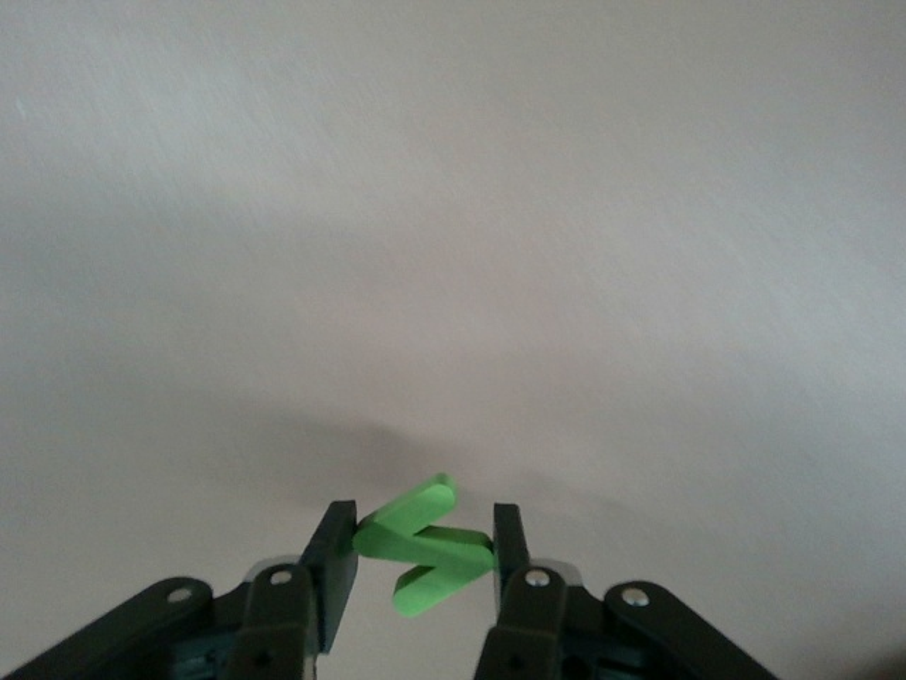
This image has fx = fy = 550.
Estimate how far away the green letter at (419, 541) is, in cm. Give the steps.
Physical span ≈ 3.1 cm
Edges: (393, 500), (453, 593)
Span in the image = √((453 − 393)² + (593 − 500)²) = 111 px
Distance = focal length × physical span / span in the image = 550 × 3.1 / 111 = 15.4 cm
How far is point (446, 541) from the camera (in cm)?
15.0
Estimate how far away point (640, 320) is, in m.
0.20
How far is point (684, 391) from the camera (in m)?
0.20
